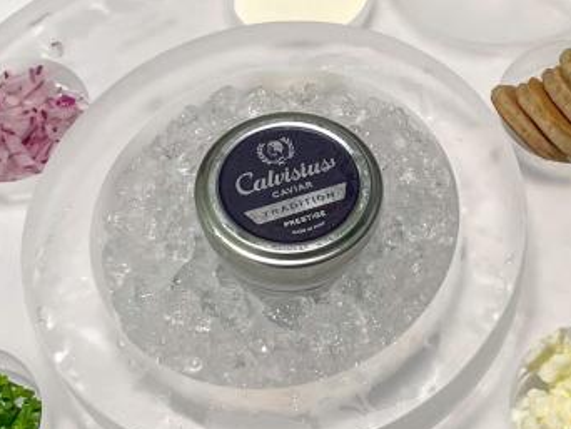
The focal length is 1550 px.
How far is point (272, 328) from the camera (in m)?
0.475
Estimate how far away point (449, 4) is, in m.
0.561
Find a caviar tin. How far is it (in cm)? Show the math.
Location: (288, 199)
Edge pixels: (197, 216), (379, 182)
Span in pixels = sqrt((379 - 197)^2 + (216 - 182)^2) = 185 px
Actual span: about 5.7 cm
Depth = focal length * actual span / span in pixels = 1550 * 5.7 / 185 = 47.8 cm
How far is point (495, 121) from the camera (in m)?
0.517
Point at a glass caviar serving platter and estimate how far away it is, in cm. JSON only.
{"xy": [279, 366], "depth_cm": 46.6}
